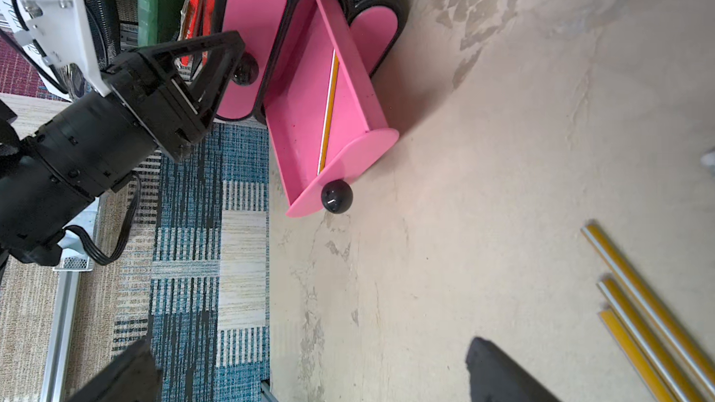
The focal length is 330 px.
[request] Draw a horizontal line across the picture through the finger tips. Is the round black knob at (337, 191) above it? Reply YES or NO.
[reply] YES
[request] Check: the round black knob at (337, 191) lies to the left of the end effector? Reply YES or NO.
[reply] NO
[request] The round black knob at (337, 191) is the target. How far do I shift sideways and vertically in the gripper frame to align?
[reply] right: 0.023 m; down: 0.063 m
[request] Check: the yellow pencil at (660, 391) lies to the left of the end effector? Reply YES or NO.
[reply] NO
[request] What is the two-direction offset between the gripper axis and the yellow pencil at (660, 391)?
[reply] right: 0.157 m; down: 0.059 m
